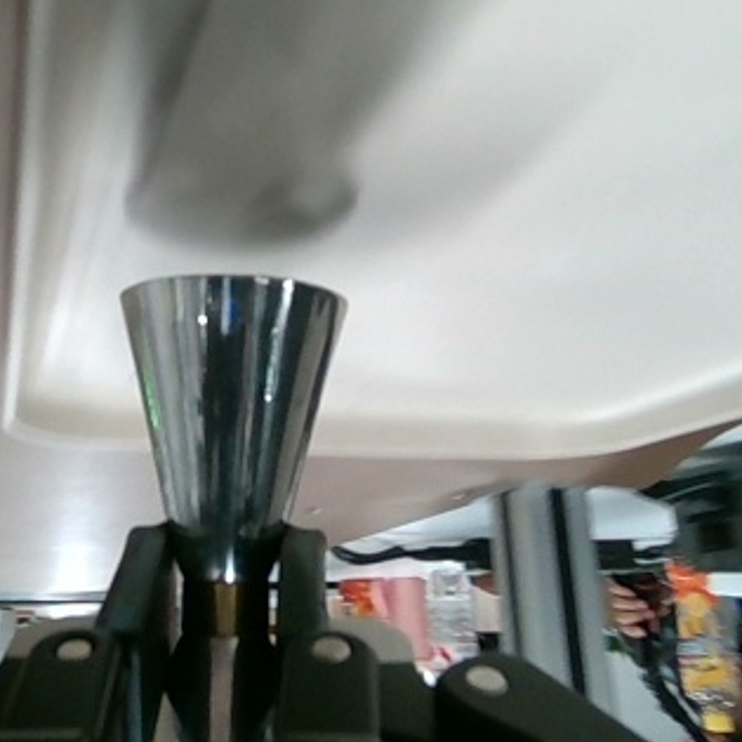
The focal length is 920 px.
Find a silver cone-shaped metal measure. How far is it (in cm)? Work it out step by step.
Pixel: (234, 349)
Opposite edges: (234, 276), (234, 580)
Apparent size = 580 - 276 = 304 px
Actual size: about 4.7 cm
Depth = focal length * actual size / apparent size = 920 * 4.7 / 304 = 14.2 cm
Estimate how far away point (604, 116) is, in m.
0.137
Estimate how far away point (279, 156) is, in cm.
14.7
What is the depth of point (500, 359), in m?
0.263
